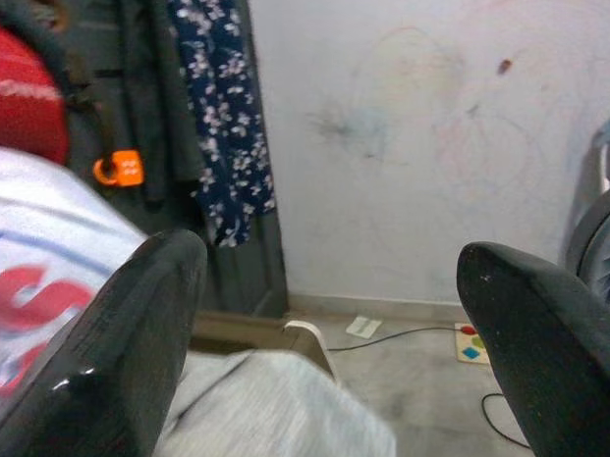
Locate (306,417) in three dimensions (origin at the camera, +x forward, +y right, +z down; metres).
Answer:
(0.240, 0.001, 0.114)

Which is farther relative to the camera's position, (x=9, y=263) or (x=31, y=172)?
(x=31, y=172)

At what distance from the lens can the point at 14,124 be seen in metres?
0.331

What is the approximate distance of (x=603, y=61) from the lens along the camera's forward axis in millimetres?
1020

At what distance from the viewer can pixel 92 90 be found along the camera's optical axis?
68.6 centimetres

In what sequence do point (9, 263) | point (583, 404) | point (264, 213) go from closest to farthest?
point (583, 404) < point (9, 263) < point (264, 213)

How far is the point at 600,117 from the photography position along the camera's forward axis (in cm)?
106.2

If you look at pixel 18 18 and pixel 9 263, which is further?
pixel 18 18

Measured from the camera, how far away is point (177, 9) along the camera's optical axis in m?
0.809

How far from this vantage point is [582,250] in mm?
414

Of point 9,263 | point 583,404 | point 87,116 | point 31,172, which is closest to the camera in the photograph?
point 583,404

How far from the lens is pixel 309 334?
34.0 cm

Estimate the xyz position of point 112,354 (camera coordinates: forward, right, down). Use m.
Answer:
(0.058, -0.028, 0.018)

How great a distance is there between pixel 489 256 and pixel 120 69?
0.839 metres

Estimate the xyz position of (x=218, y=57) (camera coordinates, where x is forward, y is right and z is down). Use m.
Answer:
(0.990, -0.216, -0.428)

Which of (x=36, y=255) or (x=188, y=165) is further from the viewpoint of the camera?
(x=188, y=165)

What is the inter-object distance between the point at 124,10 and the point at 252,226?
0.655 metres

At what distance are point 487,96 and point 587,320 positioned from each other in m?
1.227

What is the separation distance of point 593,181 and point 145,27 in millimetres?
1198

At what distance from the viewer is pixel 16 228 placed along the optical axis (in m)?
0.259

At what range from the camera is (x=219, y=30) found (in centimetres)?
98.1

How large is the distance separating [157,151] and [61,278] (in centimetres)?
62.5

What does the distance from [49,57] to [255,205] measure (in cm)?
75.1
